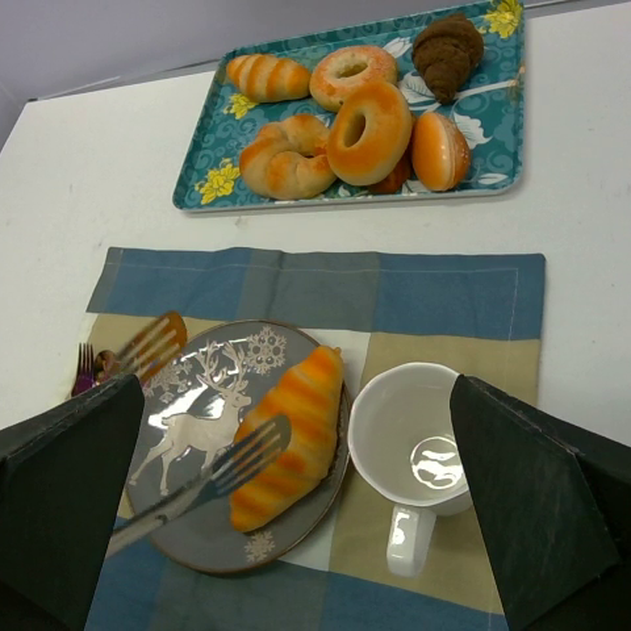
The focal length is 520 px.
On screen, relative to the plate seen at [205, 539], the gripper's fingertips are higher.
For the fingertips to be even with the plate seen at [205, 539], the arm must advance 5.2 cm.
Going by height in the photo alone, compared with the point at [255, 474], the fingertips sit higher.
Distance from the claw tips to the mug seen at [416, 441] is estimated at 23.3 cm.
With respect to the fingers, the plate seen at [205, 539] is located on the left.
